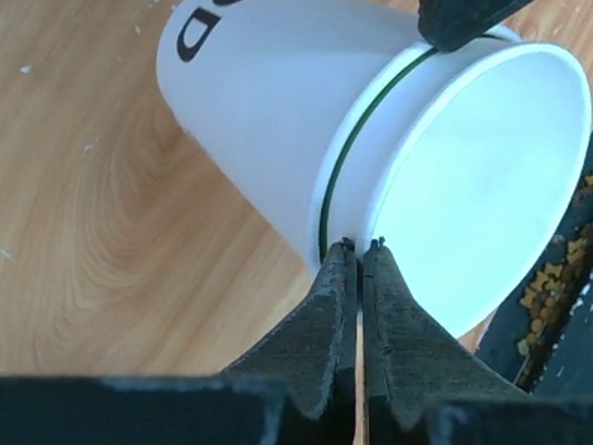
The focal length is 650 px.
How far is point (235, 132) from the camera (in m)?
0.179
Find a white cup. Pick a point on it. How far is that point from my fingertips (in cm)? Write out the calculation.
Where the fingertips would meet: at (362, 256), depth ≈ 14.9 cm
White cup: at (395, 141), depth ≈ 13.4 cm
Forward = object depth − fingertip depth = 13.4 − 14.9 = -1.5 cm
Right of the fingertips ≈ 0.7 cm
Down from the fingertips ≈ -2.6 cm
Straight-line distance = √(forward² + right² + down²) = √((-1.5)² + 0.7² + (-2.6)²) = 3.1 cm
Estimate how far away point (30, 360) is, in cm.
26.1
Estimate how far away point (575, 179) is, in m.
0.182
